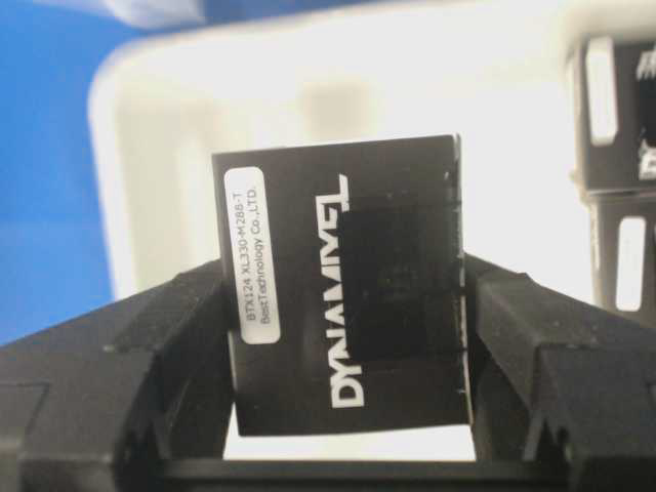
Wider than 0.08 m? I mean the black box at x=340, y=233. Nope.
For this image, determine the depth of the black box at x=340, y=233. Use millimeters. Approximately 128 mm.
